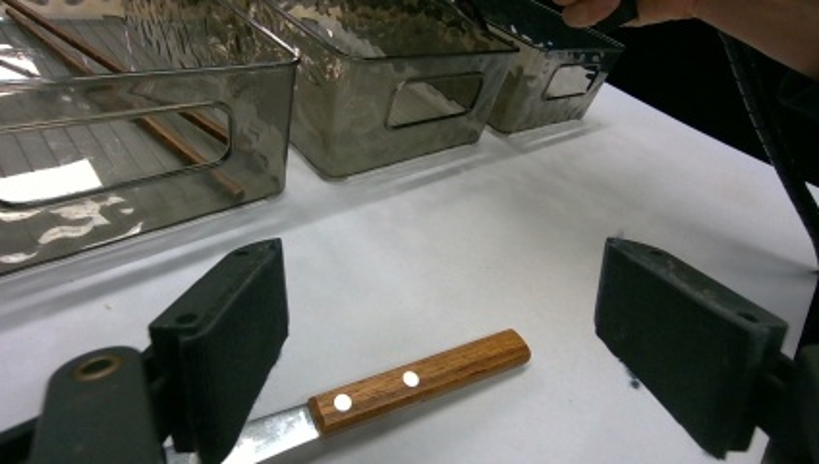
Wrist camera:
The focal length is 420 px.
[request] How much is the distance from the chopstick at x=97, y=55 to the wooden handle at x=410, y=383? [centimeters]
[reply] About 26.9 centimeters
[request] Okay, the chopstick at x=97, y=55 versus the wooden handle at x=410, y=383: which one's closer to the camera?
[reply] The wooden handle
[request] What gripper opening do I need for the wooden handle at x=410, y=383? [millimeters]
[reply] About 15 millimeters
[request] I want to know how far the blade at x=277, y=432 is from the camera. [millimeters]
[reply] About 132 millimeters
